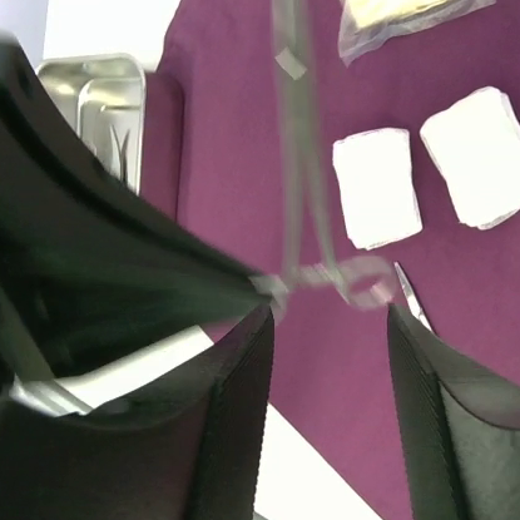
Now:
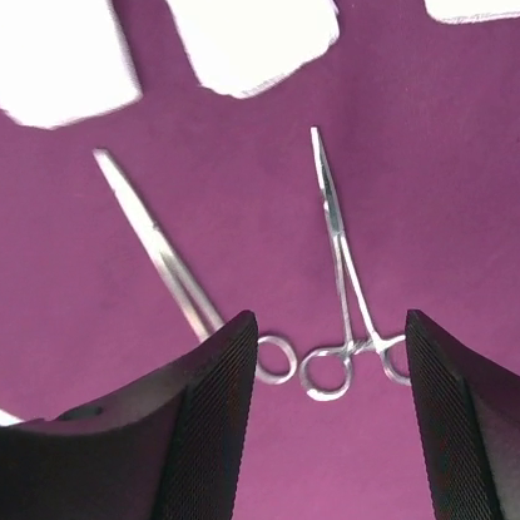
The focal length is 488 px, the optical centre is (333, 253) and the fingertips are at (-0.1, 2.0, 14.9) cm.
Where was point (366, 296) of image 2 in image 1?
out of view
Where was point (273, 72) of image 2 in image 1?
[504, 211]
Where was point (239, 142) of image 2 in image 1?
[482, 257]
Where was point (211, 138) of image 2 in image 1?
[463, 255]
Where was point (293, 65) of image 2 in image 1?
[518, 207]
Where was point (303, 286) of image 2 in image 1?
out of view
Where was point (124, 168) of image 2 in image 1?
[408, 275]
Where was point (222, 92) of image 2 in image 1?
[472, 225]
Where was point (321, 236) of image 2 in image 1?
out of view
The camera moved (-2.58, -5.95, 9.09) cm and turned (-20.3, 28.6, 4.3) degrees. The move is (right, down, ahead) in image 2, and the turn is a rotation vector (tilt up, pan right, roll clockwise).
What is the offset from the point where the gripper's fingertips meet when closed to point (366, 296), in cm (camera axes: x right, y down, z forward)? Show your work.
Match in image 1: out of view, so can't triangulate
Depth ≈ 21.3 cm
Right of the camera = (x − centre x) × depth ÷ focal length = (366 − 333) × 21.3 ÷ 488 = 1.4 cm
Down from the camera = (y − centre y) × depth ÷ focal length = (296 − 253) × 21.3 ÷ 488 = 1.9 cm
Offset = (right, down, depth) − fingertips = (1.4, 1.9, 21.3) − (-0.1, 2.0, 14.9) = (1.5, -0.1, 6.4) cm
Between the fingers? no
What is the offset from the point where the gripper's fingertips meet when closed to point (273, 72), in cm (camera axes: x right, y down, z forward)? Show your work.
Match in image 1: (504, 211)
Lens distortion: small
Corrected for the turn = (504, 211) rotated by (20.3, -28.6, -4.3) degrees = (244, 22)
Parallax in y = 22 − 72 = -50 px
Pixels from centre = 22 − 253 = -231 px
Depth = (focal length × move down − pixels from centre × move ahead) ÷ parallax = (488 × (-5.95) − (-231) × 9.09) ÷ (-50) = (-2903.6 − (-2099.79)) ÷ (-50) = -803.81 ÷ (-50) = 16.1 cm
Right of the camera = (x − centre x) × depth ÷ focal length = (273 − 333) × 16.1 ÷ 488 = -2.0 cm
Down from the camera = (y − centre y) × depth ÷ focal length = (72 − 253) × 16.1 ÷ 488 = -6.0 cm
Offset = (right, down, depth) − fingertips = (-2.0, -6.0, 16.1) − (-0.1, 2.0, 14.9) = (-1.9, -8.0, 1.2) cm
Between the fingers? no
